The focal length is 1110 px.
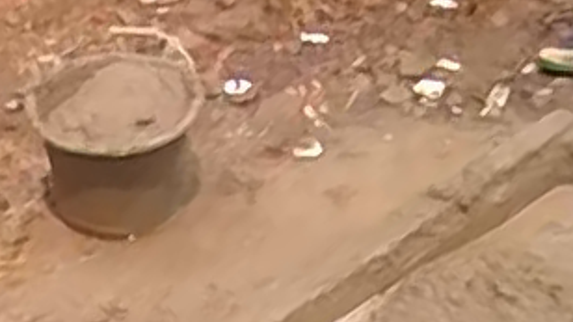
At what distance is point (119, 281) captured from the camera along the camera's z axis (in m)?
1.494

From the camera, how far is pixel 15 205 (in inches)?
66.07

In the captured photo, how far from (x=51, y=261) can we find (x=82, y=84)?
282 mm

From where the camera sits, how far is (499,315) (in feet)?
3.807

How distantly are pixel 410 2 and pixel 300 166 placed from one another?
60.7cm

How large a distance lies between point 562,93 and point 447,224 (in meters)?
0.607

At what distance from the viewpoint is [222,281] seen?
1507mm

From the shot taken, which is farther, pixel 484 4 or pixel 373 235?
pixel 484 4

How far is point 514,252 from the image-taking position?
4.052ft

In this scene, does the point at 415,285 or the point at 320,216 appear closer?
the point at 415,285

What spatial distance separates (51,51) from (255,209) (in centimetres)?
72.4

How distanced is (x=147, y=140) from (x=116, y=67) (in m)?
0.160

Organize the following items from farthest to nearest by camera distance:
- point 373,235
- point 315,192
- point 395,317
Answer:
point 315,192 > point 373,235 > point 395,317

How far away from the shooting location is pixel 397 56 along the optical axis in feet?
6.587

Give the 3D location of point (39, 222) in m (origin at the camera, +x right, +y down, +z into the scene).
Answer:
(-0.371, 0.092, 1.640)

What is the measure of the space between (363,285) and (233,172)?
518 millimetres

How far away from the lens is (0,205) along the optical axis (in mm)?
1673

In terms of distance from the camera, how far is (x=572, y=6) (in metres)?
2.106

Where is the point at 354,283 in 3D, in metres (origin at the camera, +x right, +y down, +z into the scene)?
(0.076, 0.139, 1.260)

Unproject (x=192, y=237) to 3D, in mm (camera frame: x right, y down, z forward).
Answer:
(-145, 118, 1702)

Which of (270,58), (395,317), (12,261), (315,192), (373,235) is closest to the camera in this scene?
(395,317)

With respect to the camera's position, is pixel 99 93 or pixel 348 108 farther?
pixel 348 108

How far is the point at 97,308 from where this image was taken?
4.707 feet
